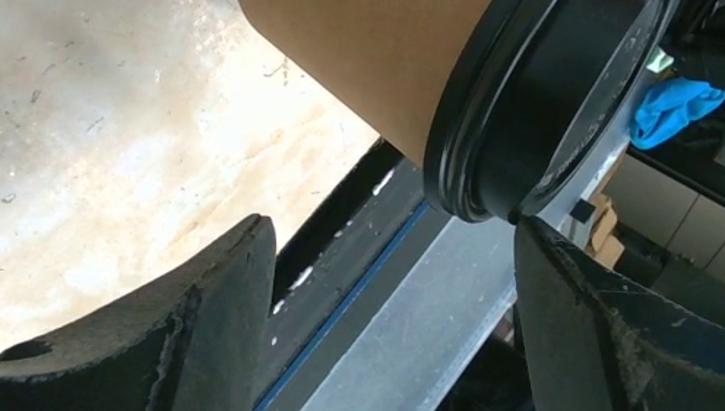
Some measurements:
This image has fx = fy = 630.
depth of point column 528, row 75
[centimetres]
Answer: approximately 11.0 centimetres
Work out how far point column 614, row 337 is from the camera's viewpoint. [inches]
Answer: approximately 3.2 inches
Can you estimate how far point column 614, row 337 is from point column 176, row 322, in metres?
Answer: approximately 0.058 metres
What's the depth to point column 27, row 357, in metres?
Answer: approximately 0.073 metres
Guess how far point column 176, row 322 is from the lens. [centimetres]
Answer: approximately 8.8 centimetres
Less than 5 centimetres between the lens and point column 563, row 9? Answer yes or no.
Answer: no
